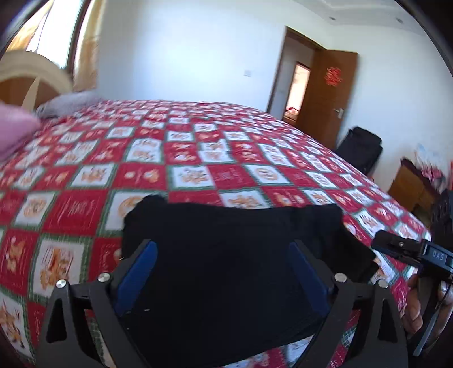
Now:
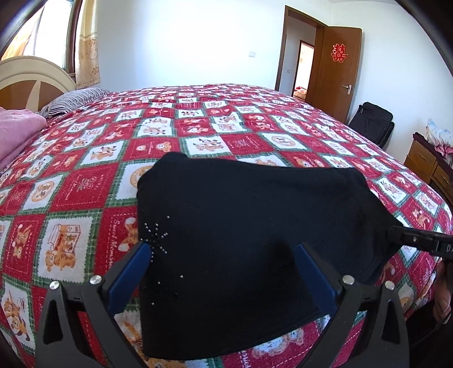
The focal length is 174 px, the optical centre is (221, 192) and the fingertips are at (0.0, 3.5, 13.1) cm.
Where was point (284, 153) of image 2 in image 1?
[266, 188]
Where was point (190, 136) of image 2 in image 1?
[177, 164]
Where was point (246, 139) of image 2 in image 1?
[231, 171]
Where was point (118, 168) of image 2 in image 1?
[108, 195]
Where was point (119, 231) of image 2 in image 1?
[109, 261]
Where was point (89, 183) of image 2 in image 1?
[80, 207]
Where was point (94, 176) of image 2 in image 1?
[84, 201]
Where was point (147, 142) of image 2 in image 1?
[136, 169]
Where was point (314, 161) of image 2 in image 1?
[294, 197]
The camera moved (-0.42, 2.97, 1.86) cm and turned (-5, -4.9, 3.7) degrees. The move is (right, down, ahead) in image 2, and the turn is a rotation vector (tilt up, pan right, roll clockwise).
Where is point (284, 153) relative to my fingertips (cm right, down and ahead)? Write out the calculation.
In image 1: (266, 188)
Lens distortion: too large to triangulate
Estimated depth ≈ 29.6 cm
Right of the camera ≈ 11.6 cm
Down from the camera ≈ -7.2 cm
Offset = (right, down, depth) - fingertips = (11.6, -7.2, 29.6) - (0.0, 3.5, 13.1) = (11.6, -10.7, 16.5) cm
Between the fingers? no
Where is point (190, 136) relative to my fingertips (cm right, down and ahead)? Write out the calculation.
In image 1: (177, 164)
Lens distortion: too large to triangulate
Estimated depth ≈ 33.4 cm
Right of the camera ≈ -6.1 cm
Down from the camera ≈ -11.5 cm
Offset = (right, down, depth) - fingertips = (-6.1, -11.5, 33.4) - (0.0, 3.5, 13.1) = (-6.1, -15.0, 20.3) cm
Between the fingers? no
